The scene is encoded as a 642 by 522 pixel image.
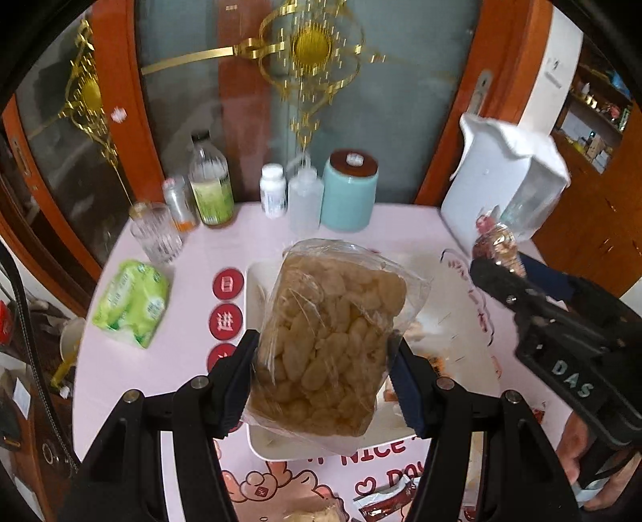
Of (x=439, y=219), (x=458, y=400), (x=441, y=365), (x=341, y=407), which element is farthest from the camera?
(x=439, y=219)

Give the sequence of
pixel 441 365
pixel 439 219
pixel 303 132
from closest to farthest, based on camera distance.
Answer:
pixel 441 365 → pixel 303 132 → pixel 439 219

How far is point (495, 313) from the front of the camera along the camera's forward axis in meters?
0.404

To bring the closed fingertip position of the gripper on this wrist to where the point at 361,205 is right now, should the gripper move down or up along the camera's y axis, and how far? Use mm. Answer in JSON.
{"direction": "up", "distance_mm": 155}

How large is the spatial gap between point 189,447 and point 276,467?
28.5cm

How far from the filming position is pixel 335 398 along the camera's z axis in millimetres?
91

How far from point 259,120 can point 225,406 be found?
1.513 feet

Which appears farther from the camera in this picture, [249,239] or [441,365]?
[249,239]

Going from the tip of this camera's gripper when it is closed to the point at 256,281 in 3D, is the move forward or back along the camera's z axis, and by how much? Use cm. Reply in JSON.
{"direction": "forward", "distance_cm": 20.7}

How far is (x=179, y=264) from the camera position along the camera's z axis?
1.319ft

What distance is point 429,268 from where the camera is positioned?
382 millimetres

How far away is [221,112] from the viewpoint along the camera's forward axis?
1.169 ft

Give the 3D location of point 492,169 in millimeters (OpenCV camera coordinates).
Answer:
(314, -186, 337)

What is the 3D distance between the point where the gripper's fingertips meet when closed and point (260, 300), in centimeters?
23.8

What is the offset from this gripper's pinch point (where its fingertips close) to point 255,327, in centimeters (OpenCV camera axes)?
(-8.0, 3.6, 17.1)

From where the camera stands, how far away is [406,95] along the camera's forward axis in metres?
0.365

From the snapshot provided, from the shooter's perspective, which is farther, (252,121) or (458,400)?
(252,121)

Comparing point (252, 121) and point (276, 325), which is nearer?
point (276, 325)

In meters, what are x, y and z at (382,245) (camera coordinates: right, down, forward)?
(0.123, -0.051, 0.470)

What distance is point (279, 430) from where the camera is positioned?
0.299 feet

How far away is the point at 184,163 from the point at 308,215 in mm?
286

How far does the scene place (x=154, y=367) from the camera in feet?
0.964

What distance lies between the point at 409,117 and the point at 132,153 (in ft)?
1.852

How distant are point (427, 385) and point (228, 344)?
31.7 cm

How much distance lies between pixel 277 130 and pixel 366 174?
190mm

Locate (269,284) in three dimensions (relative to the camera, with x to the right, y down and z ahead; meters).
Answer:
(-0.073, 0.018, 0.358)

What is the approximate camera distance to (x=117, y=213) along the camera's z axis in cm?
50.6
